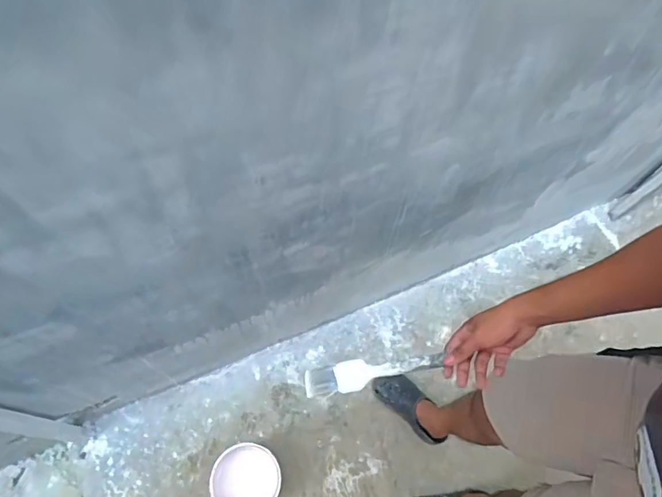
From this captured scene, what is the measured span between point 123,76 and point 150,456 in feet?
3.538

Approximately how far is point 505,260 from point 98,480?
1394mm

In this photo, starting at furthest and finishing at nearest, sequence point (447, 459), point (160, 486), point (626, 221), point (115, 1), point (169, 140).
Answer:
point (626, 221)
point (447, 459)
point (160, 486)
point (169, 140)
point (115, 1)

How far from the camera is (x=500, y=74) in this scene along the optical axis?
2.368ft

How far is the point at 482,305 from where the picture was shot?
1.493 m

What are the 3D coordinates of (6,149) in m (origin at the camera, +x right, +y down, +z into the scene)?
(-0.320, -0.097, 0.451)

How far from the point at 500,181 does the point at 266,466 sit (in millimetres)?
899

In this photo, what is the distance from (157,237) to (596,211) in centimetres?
160.7

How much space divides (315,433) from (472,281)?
28.33 inches

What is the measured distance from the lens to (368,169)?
766 millimetres

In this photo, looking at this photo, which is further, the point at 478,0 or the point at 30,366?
the point at 30,366

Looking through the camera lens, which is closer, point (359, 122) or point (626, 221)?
point (359, 122)

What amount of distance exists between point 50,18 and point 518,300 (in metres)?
0.599

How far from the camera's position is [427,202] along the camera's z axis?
3.283 ft

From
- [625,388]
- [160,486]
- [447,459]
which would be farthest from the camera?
[447,459]

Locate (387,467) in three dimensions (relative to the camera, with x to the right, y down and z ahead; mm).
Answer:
(158, 612, 1278)

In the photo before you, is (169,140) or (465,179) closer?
(169,140)

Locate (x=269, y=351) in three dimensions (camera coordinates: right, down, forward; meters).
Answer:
(-0.181, 0.303, 1.351)

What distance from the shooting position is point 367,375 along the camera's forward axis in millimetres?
745

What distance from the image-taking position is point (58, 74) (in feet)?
1.333

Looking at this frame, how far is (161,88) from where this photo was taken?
18.08 inches

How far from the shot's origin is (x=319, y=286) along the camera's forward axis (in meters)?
1.128

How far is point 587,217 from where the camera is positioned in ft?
5.553
